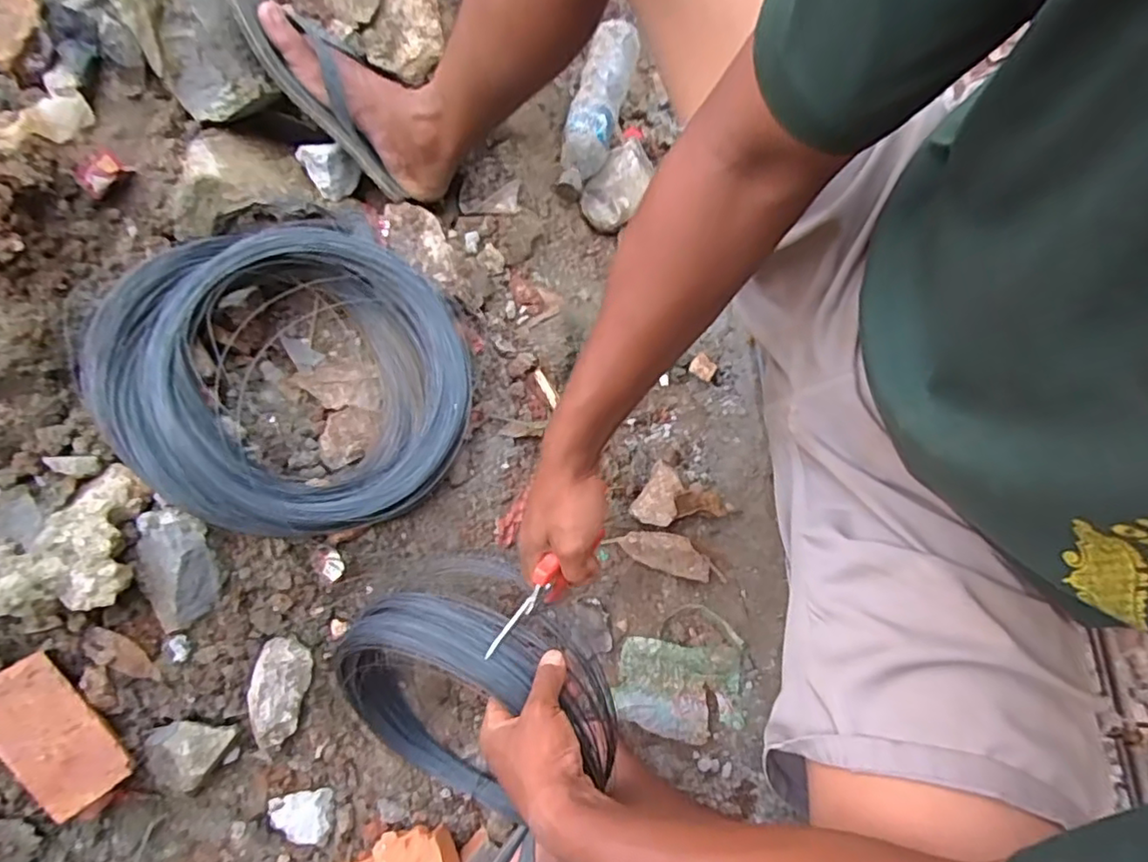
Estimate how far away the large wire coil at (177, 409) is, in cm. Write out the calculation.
Edges: (76, 376), (472, 376)
Real size: about 40.6 cm
Size in the image = 472 - 76 = 396 px
Focal length: about 640 px
Depth = focal length * real size / size in the image = 640 * 40.6 / 396 = 65.6 cm
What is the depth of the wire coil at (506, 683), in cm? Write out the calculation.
Edges: (349, 625), (613, 772)
Real size: about 29.8 cm
Size in the image = sqrt((613 - 349)^2 + (772 - 625)^2) = 302 px
Depth = focal length * real size / size in the image = 640 * 29.8 / 302 = 63.2 cm
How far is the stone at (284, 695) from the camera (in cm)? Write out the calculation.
Edges: (294, 638), (260, 751)
Real size: about 12.6 cm
Size in the image = sqrt((294 - 260)^2 + (751 - 638)^2) = 118 px
Depth = focal length * real size / size in the image = 640 * 12.6 / 118 = 68.3 cm
